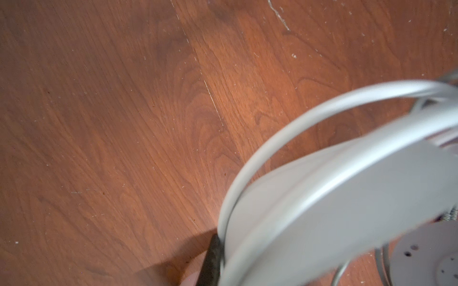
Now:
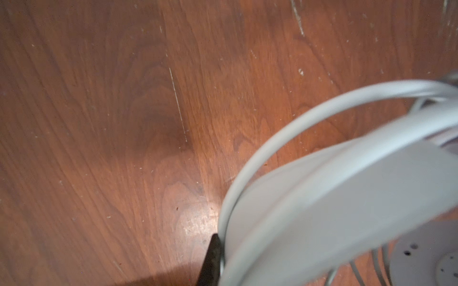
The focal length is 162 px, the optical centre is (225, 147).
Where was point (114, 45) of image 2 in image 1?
[171, 77]
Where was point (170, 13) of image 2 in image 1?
[199, 47]
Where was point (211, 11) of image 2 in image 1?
[223, 37]
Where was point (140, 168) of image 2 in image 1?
[197, 149]
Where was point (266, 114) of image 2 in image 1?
[275, 93]
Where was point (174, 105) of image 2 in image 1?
[211, 103]
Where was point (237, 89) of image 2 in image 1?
[250, 81]
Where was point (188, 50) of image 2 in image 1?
[213, 65]
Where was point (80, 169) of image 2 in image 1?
[162, 157]
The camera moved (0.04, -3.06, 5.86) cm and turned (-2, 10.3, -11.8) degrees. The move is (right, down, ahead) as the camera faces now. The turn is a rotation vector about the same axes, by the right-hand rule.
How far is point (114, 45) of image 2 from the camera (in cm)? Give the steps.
In image 1: (171, 77)
Lens distortion: small, but non-square pixels can throw off triangulation
Depth ≈ 11.1 cm
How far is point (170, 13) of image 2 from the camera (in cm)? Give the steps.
In image 1: (199, 47)
Lens distortion: small, but non-square pixels can throw off triangulation
Depth ≈ 11.2 cm
